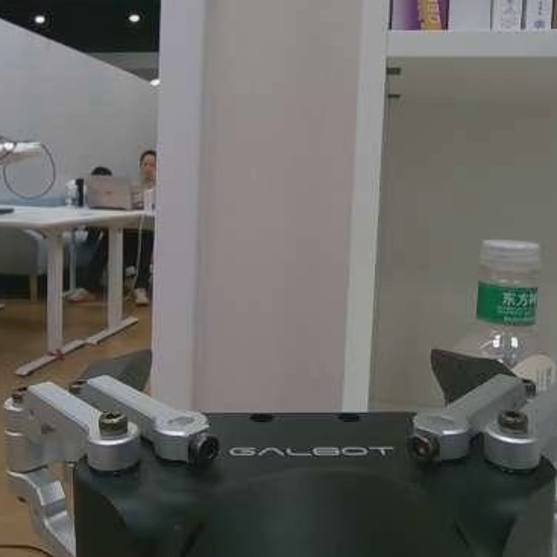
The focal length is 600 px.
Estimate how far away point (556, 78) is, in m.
0.456
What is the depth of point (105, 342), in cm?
338.8
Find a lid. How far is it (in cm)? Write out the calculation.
Position in the image: (500, 254)
Edge pixels: (480, 255), (539, 255)
Apparent size = 539 − 480 = 59 px
Physical size ≈ 4.0 cm
Distance from the camera = focal length × physical size / apparent size = 600 × 4.0 / 59 = 40.7 cm
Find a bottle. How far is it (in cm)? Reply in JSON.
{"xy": [504, 336], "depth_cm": 41.7}
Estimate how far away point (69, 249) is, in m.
4.360
